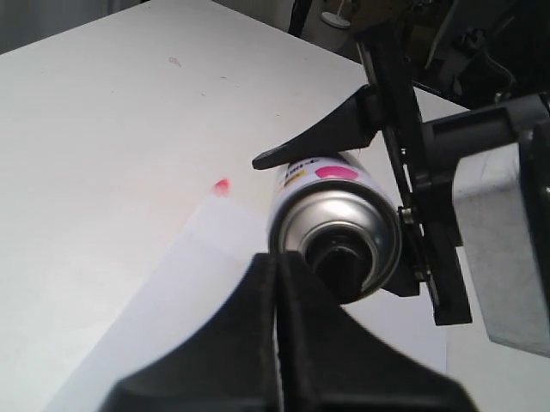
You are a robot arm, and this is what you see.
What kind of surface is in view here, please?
A pale, whitish tabletop
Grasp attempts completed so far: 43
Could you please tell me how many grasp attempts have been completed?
43 grasp attempts
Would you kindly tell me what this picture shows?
Black mechanical fingers grip a can with pink and yellow markings over a whitish surface with a white sheet on it, while a blurry dark shape fills the bottom edge.
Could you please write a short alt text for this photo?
A black robotic gripper holds a can with a shiny metal end above a pale surface.
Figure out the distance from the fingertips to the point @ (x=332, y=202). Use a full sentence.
From the fingertips, the distance to the point @ (x=332, y=202) comes to 4.9 cm.
